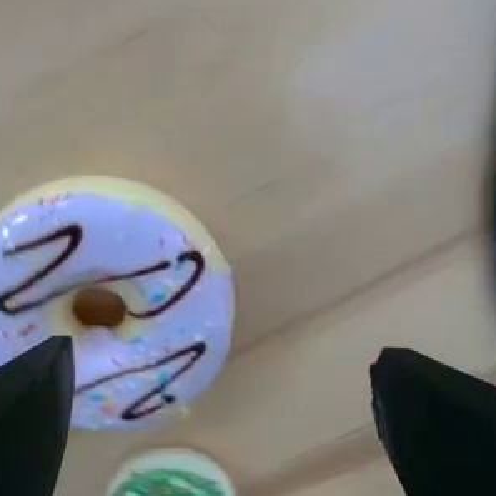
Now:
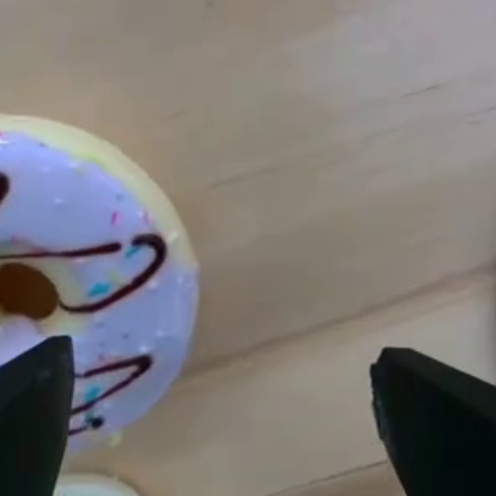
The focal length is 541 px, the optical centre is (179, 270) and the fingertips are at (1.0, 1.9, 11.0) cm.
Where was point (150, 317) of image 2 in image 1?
[200, 313]
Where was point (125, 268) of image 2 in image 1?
[175, 279]
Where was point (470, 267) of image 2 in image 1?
[454, 232]
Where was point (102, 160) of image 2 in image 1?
[146, 201]
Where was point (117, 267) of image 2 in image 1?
[169, 279]
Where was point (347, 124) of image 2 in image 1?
[330, 139]
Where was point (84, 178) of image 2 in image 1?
[135, 218]
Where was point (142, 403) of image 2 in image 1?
[203, 381]
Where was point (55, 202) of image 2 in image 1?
[117, 238]
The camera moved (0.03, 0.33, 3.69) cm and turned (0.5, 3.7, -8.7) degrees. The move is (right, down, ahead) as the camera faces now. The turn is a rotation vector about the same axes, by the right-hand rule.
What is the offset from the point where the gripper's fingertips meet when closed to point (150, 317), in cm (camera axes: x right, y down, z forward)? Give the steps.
Match in image 1: (200, 313)
Lens distortion: small
Without the rotation = (200, 313) rotated by (-0.5, -3.7, 8.7) degrees = (158, 318)
Shift in x = 158 - 150 = 8 px, too small to triangulate
Depth ≈ 12.0 cm
Right of the camera = (x - centre x) * depth / focal length = (150 - 179) * 12.0 / 541 = -0.6 cm
Down from the camera = (y - centre y) * depth / focal length = (317 - 270) * 12.0 / 541 = 1.0 cm
Offset = (right, down, depth) - fingertips = (-0.6, 1.0, 12.0) - (1.0, 1.9, 11.0) = (-1.6, -0.9, 1.0) cm
Between the fingers? maybe
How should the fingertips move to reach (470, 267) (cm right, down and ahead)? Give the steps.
Match in image 1: (454, 232)
Lens distortion: small
Without the rotation = (454, 232) rotated by (-0.5, -3.7, 8.7) degrees = (414, 276)
Shift in x = 414 - 470 = -56 px
Pixels from centre = 414 - 179 = 235 px
Depth = (focal length * move right - pixels from centre * move ahead) / shift = (541 * 0.03 - 235 * 3.69) / (-56) = (16.23 - 867.15) / (-56) = -850.92 / (-56) = 15.2 cm
Right of the camera = (x - centre x) * depth / focal length = (470 - 179) * 15.2 / 541 = 8.2 cm
Down from the camera = (y - centre y) * depth / focal length = (267 - 270) * 15.2 / 541 = -0.1 cm
Offset = (right, down, depth) - fingertips = (8.2, -0.1, 15.2) - (1.0, 1.9, 11.0) = (7.2, -2.0, 4.2) cm
Between the fingers? no
